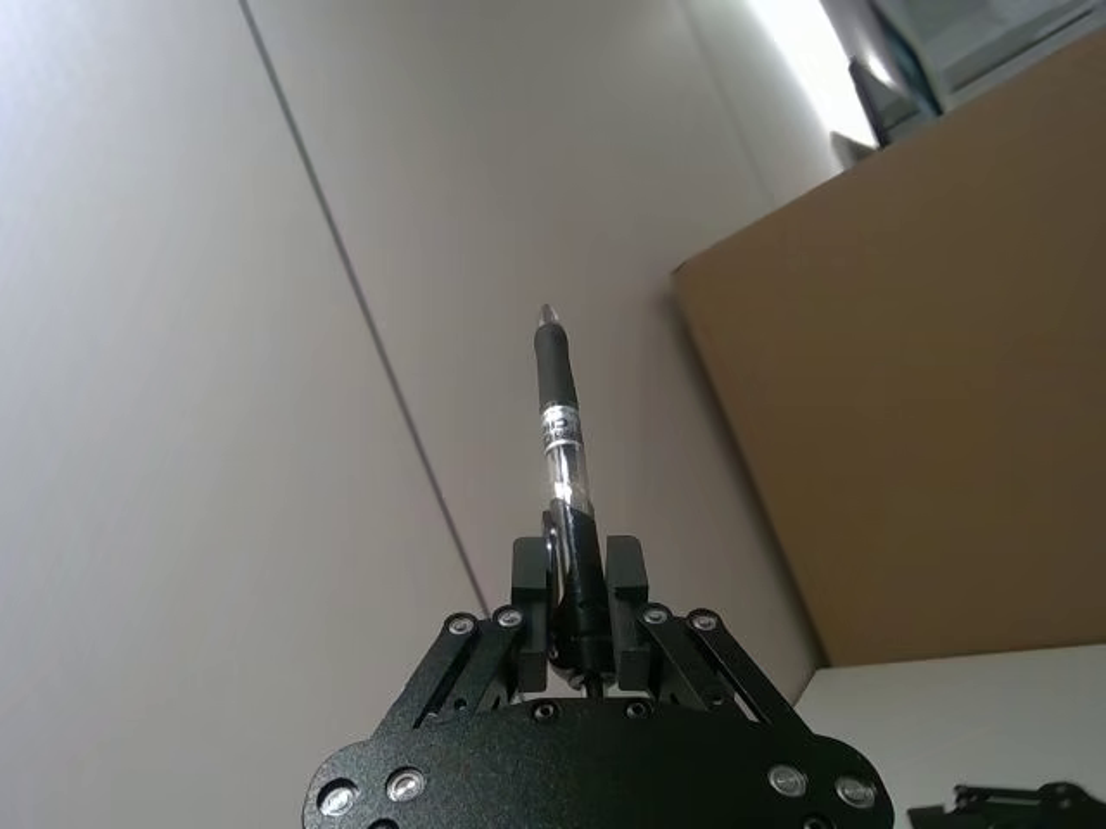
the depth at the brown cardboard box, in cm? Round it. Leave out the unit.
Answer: 68
